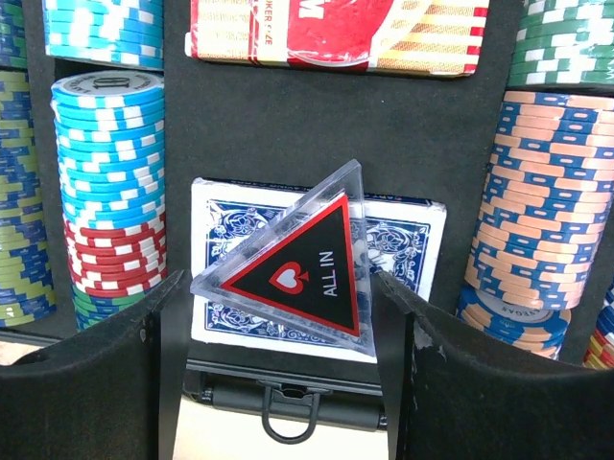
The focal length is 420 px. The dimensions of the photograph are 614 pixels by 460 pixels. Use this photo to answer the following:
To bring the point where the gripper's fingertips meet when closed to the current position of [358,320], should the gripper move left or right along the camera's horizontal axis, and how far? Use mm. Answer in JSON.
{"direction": "right", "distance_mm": 27}

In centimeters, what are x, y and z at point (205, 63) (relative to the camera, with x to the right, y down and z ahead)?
(-3.4, -5.6, 14.0)

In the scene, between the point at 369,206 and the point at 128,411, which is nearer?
the point at 128,411

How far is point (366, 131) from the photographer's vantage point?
143 millimetres

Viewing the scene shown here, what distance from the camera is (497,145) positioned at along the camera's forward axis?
0.14 meters

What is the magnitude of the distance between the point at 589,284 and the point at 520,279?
0.114 feet

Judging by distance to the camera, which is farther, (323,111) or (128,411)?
(323,111)

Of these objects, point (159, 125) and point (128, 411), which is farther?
point (159, 125)

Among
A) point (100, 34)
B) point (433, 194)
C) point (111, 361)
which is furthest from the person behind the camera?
point (433, 194)

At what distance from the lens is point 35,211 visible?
15.9cm

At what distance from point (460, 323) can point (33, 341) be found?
0.595 ft

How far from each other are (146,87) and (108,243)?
57mm

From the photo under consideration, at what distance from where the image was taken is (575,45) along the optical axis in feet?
0.39

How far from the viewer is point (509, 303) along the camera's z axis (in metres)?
0.14

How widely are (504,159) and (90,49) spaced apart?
0.444 ft

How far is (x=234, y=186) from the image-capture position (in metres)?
0.15

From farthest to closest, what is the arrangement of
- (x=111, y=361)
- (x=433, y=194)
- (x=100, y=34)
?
(x=433, y=194)
(x=100, y=34)
(x=111, y=361)

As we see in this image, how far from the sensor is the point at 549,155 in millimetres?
127

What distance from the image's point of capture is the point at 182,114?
14.5 centimetres

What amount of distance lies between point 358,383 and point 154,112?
0.432 ft

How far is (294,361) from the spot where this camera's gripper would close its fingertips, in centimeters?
4.3

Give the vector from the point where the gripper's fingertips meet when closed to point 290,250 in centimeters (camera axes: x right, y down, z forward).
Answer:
(0.3, -1.1, -0.6)

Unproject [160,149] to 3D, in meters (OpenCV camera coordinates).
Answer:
(-0.053, -0.029, 0.148)

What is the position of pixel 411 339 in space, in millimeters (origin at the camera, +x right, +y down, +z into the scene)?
(25, 27, 102)

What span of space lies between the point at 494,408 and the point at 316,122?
0.11 metres

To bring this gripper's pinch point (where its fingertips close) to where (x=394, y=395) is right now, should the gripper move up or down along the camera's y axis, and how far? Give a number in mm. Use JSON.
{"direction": "down", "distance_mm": 29}

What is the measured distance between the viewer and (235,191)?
0.482ft
